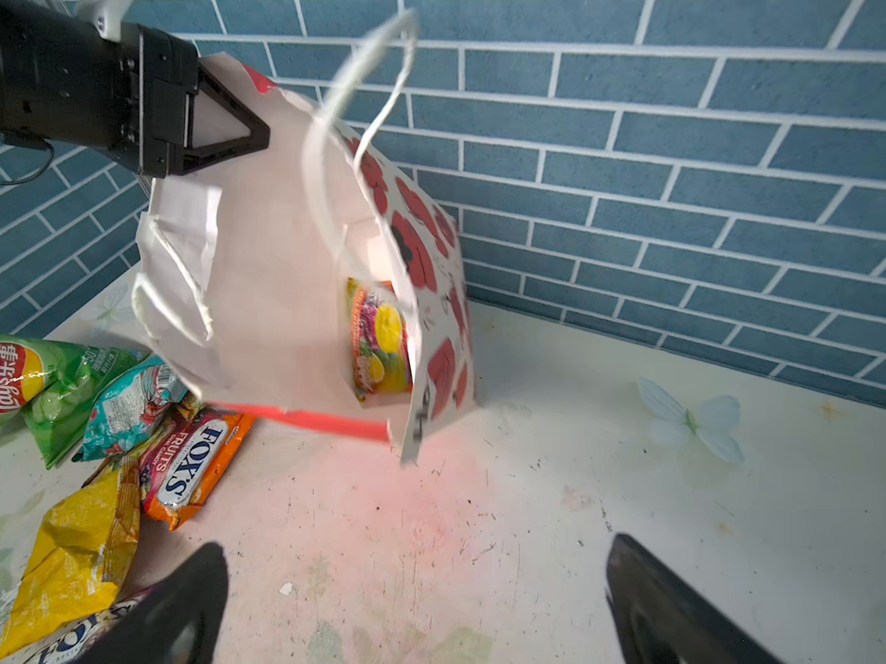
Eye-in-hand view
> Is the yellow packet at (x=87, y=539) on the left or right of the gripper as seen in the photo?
Left.
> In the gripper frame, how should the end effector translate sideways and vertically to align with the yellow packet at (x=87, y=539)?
30.2 cm to the left and 23.3 cm down.
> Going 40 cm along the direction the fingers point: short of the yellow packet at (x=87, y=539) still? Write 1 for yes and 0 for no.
0
